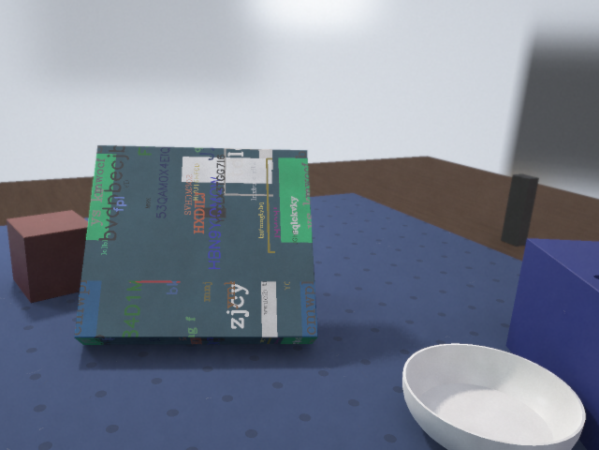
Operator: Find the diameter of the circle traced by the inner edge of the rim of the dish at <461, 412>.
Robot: 3.1 in
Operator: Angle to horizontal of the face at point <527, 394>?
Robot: 52°
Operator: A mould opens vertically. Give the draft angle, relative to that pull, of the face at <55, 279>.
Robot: 0°
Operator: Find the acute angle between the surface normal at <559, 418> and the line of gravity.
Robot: 55°
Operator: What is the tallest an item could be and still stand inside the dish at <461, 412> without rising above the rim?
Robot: 0.8 in
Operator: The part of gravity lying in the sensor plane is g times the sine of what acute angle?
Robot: 73°
